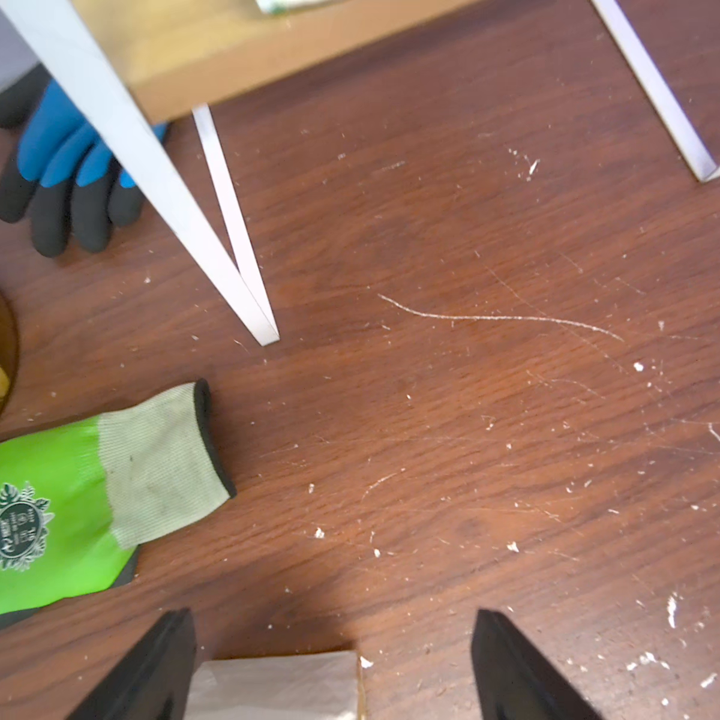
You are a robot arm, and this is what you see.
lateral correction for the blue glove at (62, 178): 16.8 centimeters left
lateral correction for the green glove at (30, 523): 16.6 centimeters left
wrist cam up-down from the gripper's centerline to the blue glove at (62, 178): 8.1 centimeters up
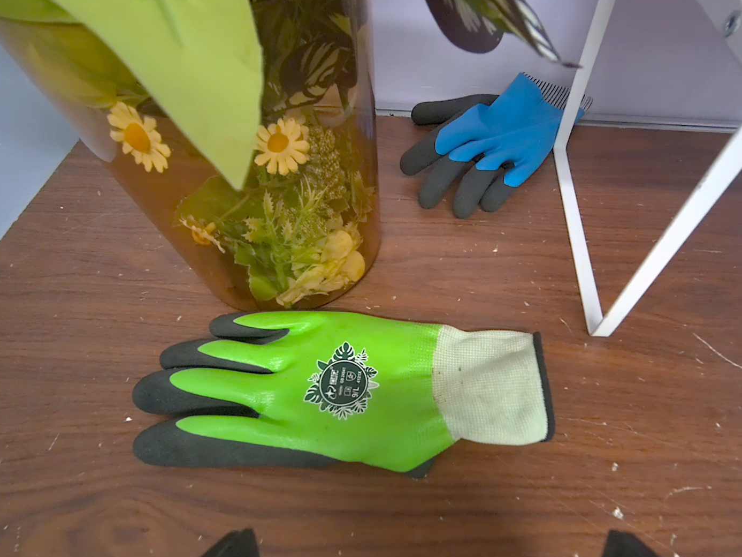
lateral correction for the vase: 8.1 centimeters left
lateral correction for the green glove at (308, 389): 6.6 centimeters left
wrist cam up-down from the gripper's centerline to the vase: 3.6 centimeters up
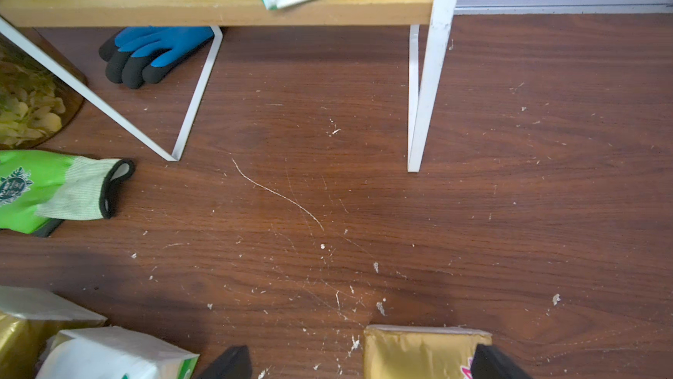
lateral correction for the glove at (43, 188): 35.6 centimeters left
